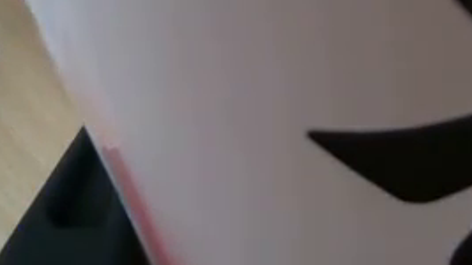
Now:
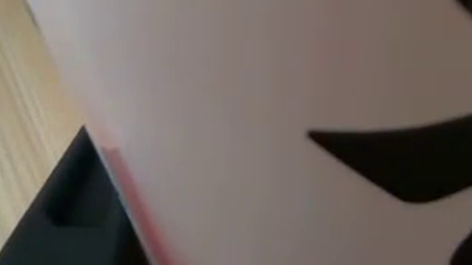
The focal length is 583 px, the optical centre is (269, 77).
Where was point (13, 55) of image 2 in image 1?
[12, 117]
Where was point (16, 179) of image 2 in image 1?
hidden
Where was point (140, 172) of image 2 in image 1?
on the gripper
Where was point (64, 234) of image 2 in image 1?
on the gripper
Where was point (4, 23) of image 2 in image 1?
out of view
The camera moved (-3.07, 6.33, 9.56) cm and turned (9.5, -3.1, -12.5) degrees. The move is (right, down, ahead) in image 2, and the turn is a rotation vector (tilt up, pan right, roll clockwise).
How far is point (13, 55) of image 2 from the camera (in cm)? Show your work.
Match in image 1: (12, 117)
Lens distortion: small
Without the rotation = (12, 117) rotated by (-9.5, 3.1, 12.5) degrees = (32, 160)
Shift in y = 160 − 55 = 105 px
Pixels from centre = 160 − 77 = 83 px
Depth = (focal length × move down − pixels from centre × move ahead) ÷ shift = (583 × 6.33 − 83 × 9.56) ÷ 105 = (3690.39 − 793.48) ÷ 105 = 2896.91 ÷ 105 = 27.6 cm
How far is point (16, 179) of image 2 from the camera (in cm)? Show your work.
Match in image 1: hidden, so can't triangulate
Depth ≈ 22.7 cm
